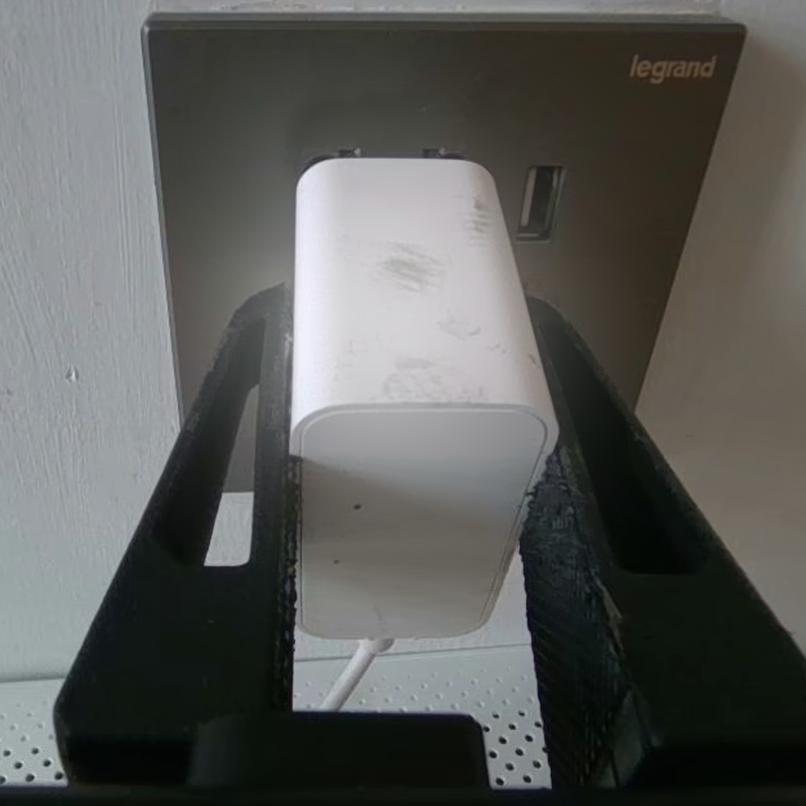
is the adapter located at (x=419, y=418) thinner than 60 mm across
yes

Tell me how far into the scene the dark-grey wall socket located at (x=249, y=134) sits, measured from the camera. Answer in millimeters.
125

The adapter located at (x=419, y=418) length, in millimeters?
72

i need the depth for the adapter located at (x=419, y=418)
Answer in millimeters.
94

